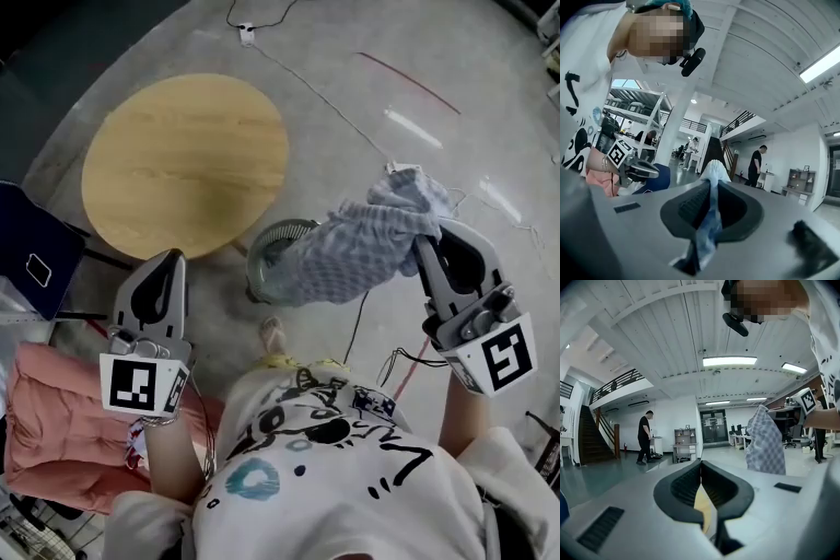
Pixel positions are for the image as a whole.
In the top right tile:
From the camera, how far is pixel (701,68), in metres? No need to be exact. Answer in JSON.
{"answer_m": 1.51}
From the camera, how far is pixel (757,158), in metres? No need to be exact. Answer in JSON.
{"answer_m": 2.10}
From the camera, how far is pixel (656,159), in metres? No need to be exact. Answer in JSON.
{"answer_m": 1.49}
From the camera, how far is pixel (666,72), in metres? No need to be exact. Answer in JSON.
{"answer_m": 1.85}
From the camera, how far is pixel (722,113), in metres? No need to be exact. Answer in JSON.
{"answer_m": 7.86}
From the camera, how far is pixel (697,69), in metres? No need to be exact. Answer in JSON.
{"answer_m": 1.57}
